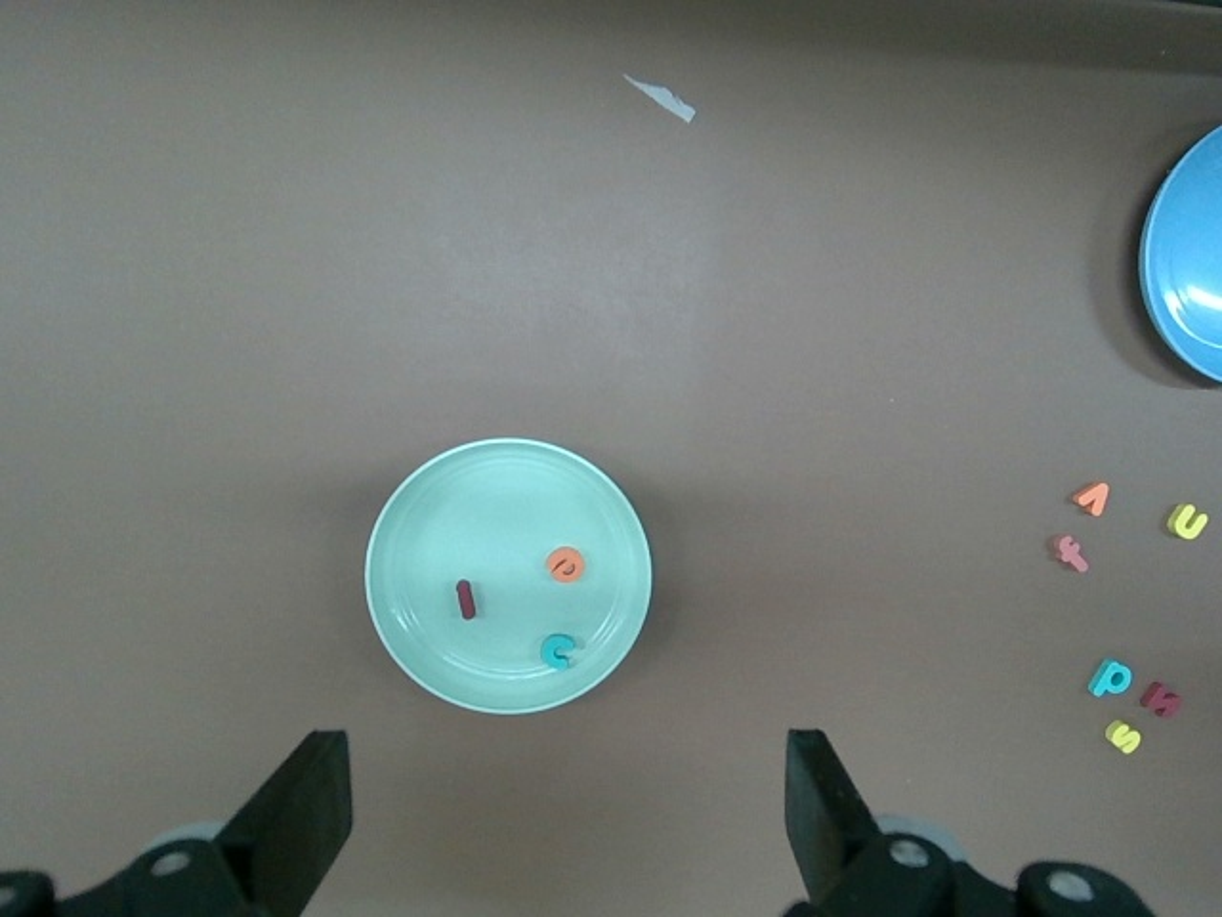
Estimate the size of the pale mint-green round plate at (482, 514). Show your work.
Actual span ≈ 19.7 cm
Edge pixels: (365, 576), (650, 576)
Apparent span = 650 − 365 = 285 px
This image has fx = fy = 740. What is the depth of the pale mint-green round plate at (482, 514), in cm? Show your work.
Distance from the camera = focal length × actual span ÷ apparent span = 740 × 19.7 ÷ 285 = 51.2 cm
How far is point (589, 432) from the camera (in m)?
0.53
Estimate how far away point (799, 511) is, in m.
0.55
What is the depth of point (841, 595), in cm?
56.3
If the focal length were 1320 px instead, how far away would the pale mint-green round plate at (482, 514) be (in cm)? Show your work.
Distance from the camera = focal length × actual span ÷ apparent span = 1320 × 19.7 ÷ 285 = 91.2 cm
